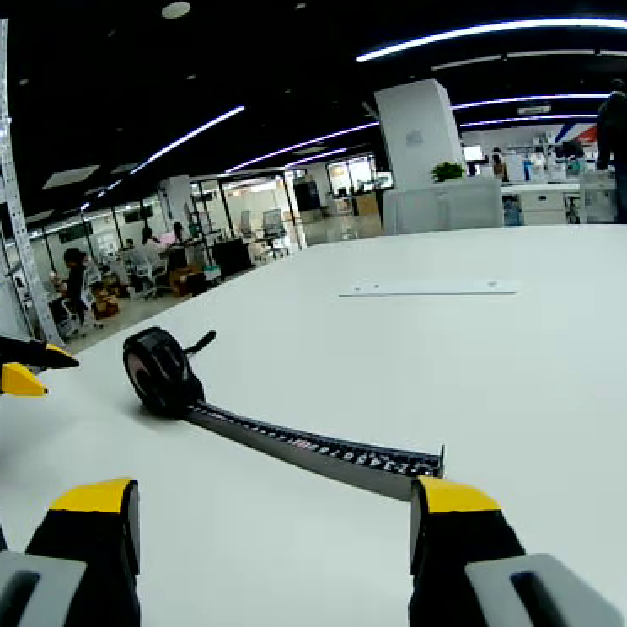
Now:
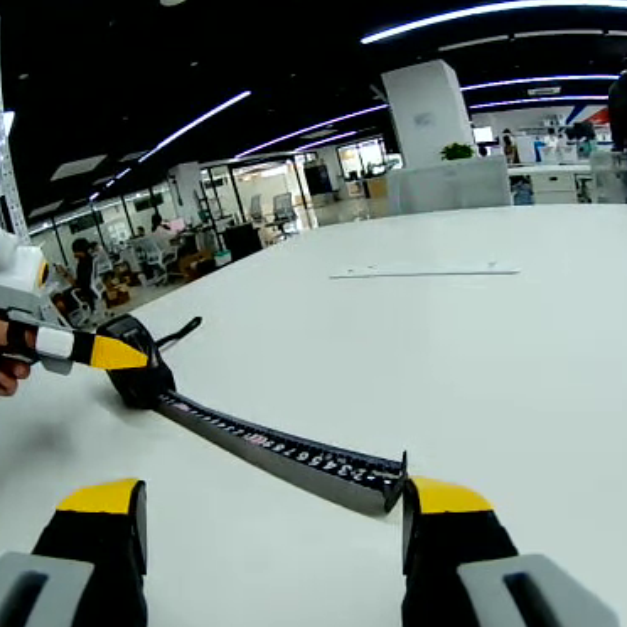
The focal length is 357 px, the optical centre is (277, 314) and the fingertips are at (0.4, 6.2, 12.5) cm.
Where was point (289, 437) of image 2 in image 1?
[332, 440]
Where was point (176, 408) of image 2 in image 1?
[210, 417]
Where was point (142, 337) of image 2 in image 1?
[175, 350]
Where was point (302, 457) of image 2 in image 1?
[348, 457]
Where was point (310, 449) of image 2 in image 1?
[354, 449]
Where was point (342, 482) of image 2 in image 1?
[389, 476]
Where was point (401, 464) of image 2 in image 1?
[439, 457]
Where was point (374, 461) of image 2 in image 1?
[415, 456]
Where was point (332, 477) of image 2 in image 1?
[378, 472]
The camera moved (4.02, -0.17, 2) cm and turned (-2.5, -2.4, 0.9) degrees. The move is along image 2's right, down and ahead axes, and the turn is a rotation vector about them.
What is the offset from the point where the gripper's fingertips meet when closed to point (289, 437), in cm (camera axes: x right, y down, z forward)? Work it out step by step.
In image 1: (332, 440)
Lens distortion: small
Without the rotation = (332, 440) rotated by (2.5, 2.4, -0.9) degrees = (348, 423)
Disparity in x = 348 - 289 = 59 px
Pixels from centre = 348 - 277 = 71 px
Depth = (focal length * move right - pixels from centre * move ahead) / disparity = (357 * 4.02 - 71 * 2) / 59 = (1435.14 - 142) / 59 = 1293.14 / 59 = 21.9 cm
Right of the camera ≈ 0.7 cm
Down from the camera ≈ 7.9 cm
Offset = (right, down, depth) - fingertips = (0.7, 7.9, 21.9) - (0.4, 6.2, 12.5) = (0.3, 1.7, 9.4) cm
If I closed now, would that point be between the fingertips? no
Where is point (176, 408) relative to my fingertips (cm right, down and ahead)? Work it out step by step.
In image 1: (210, 417)
Lens distortion: small
Without the rotation = (210, 417) rotated by (2.5, 2.4, -0.9) degrees = (228, 401)
Disparity in x = 228 - 176 = 52 px
Pixels from centre = 228 - 277 = -49 px
Depth = (focal length * move right - pixels from centre * move ahead) / disparity = (357 * 4.02 - (-49) * 2) / 52 = (1435.14 - (-98)) / 52 = 1533.14 / 52 = 29.5 cm
Right of the camera ≈ -8.9 cm
Down from the camera ≈ 8.2 cm
Offset = (right, down, depth) - fingertips = (-8.9, 8.2, 29.5) - (0.4, 6.2, 12.5) = (-9.3, 2.0, 17.0) cm
If I closed now, would that point be between the fingertips? no
